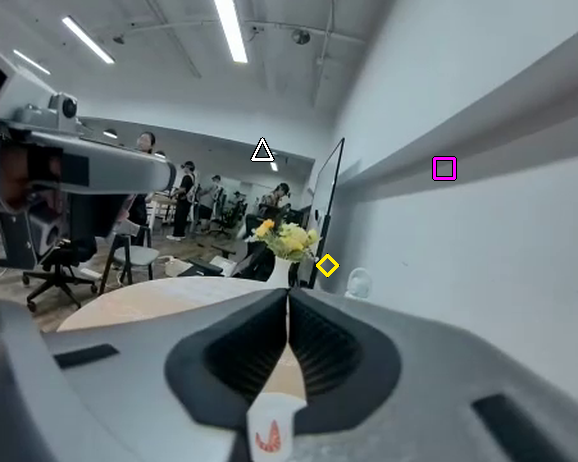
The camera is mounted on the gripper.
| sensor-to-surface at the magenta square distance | 0.62 metres. |
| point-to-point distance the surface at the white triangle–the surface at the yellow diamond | 2.30 metres. |
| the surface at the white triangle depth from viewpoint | 3.23 metres. |
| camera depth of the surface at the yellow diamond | 2.26 metres. |
